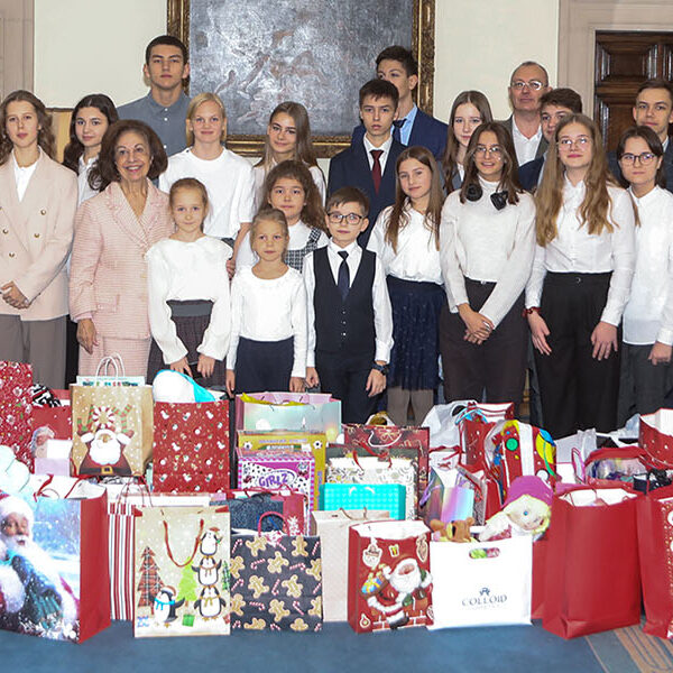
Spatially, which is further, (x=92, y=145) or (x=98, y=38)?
(x=98, y=38)

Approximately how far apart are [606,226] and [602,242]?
66 millimetres

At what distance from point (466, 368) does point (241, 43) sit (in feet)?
8.67

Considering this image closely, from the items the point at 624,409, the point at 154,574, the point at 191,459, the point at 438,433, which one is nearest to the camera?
the point at 154,574

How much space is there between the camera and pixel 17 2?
527 centimetres

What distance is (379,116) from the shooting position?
4055 millimetres

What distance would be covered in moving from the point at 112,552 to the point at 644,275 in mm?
2398

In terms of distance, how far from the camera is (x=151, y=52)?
443 cm

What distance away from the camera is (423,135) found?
4414 millimetres

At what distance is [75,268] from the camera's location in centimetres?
367

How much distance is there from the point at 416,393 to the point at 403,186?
82cm

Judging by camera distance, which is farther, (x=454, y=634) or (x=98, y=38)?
(x=98, y=38)

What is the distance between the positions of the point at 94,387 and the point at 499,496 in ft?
3.63

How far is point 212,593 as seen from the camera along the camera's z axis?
6.75 feet

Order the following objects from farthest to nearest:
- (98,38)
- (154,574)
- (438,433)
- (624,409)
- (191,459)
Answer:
(98,38)
(624,409)
(438,433)
(191,459)
(154,574)

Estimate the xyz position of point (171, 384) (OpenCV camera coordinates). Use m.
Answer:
(-0.44, 0.13, 2.52)

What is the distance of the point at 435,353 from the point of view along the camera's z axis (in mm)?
3803

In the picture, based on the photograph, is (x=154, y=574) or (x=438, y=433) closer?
(x=154, y=574)

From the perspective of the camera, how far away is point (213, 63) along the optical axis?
535 cm

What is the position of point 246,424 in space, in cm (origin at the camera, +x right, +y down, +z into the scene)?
(-26, 25, 274)

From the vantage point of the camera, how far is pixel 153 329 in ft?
11.7

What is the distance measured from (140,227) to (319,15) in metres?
2.31

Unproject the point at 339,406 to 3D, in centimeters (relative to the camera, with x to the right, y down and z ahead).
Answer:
(1, 20, 276)
